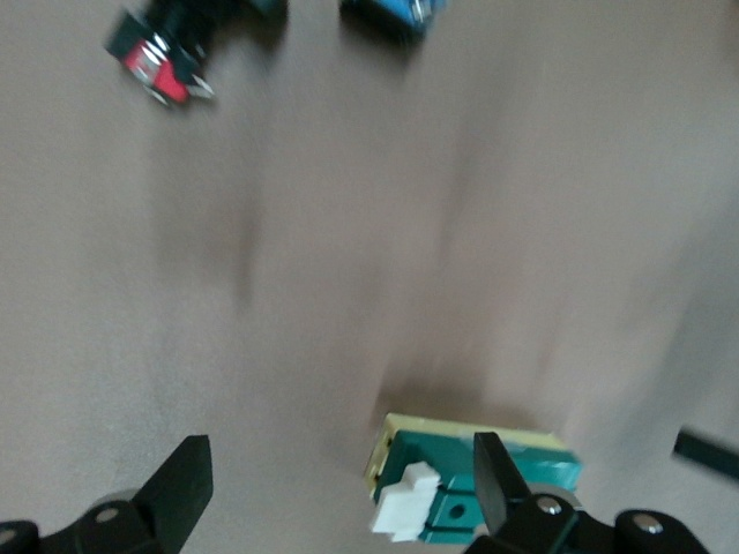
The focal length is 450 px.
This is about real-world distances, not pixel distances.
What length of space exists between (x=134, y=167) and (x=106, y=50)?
42 millimetres

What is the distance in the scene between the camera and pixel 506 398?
26.3cm

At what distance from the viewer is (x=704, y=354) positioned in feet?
1.00

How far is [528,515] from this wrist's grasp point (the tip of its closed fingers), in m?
0.08

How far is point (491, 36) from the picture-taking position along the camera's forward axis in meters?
0.20

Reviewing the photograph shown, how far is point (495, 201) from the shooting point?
0.740ft

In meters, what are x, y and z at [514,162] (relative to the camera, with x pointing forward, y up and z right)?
(0.223, 0.058, 0.071)

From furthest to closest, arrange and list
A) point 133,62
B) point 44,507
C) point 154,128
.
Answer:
point 44,507
point 154,128
point 133,62

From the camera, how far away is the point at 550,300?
253 millimetres

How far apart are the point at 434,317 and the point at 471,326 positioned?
2.3 centimetres

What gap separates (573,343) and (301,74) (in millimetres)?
211

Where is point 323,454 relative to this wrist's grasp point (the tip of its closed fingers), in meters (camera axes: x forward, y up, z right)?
(0.074, -0.034, -0.015)

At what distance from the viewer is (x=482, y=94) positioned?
8.18 inches

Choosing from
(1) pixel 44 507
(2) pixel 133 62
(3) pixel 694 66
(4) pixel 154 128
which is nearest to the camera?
(2) pixel 133 62

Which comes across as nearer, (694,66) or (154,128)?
(154,128)

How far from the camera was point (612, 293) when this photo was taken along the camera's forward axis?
0.869ft

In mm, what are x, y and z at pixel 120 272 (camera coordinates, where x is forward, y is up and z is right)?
(185, 2, -105)

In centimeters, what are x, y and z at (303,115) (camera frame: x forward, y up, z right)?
(18.8, 6.9, -2.9)

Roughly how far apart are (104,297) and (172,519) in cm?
10.5

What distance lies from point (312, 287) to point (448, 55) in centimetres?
12.1

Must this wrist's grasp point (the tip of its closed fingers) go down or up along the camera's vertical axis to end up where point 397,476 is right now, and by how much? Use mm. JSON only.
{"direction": "down", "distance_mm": 38}

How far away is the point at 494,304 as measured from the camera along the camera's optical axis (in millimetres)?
242

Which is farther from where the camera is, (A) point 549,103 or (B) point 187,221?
(A) point 549,103

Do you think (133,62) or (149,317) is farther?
(149,317)

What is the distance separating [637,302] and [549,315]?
6.5 centimetres

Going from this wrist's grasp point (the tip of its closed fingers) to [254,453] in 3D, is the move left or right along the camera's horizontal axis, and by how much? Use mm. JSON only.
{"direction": "left", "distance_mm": 49}

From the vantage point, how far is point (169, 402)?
0.21 metres
